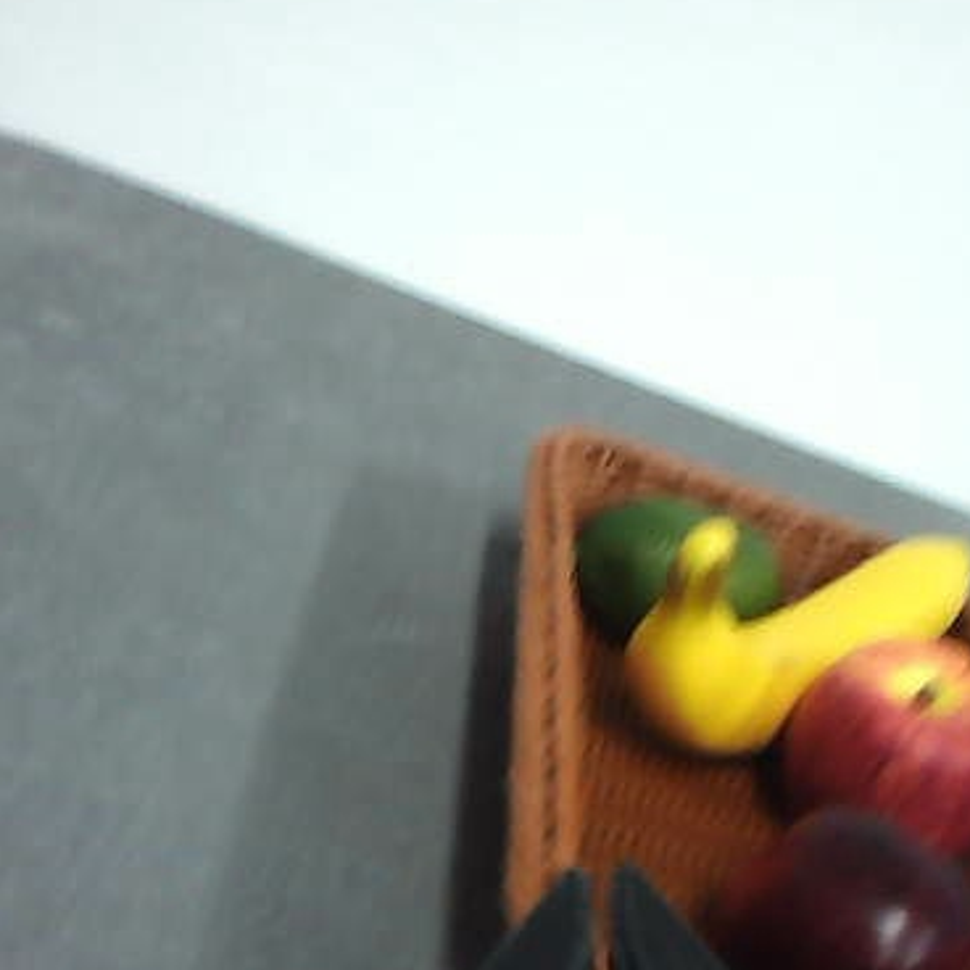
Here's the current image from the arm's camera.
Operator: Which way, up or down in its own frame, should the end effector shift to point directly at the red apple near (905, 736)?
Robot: down
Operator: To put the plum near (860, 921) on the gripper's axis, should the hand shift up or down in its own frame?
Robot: down
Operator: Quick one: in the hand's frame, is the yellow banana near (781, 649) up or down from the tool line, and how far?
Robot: 7.9 centimetres down
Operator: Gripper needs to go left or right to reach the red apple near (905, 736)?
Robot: right
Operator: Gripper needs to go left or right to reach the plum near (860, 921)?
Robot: right
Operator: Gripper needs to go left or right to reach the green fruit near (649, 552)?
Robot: right
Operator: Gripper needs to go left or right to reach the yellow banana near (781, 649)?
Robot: right
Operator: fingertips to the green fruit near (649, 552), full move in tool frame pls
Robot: 1.6 centimetres right, 5.6 centimetres down, 29.8 centimetres forward
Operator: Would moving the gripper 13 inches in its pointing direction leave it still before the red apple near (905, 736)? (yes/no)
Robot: no
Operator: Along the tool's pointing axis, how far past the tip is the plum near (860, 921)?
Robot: ~13.8 centimetres
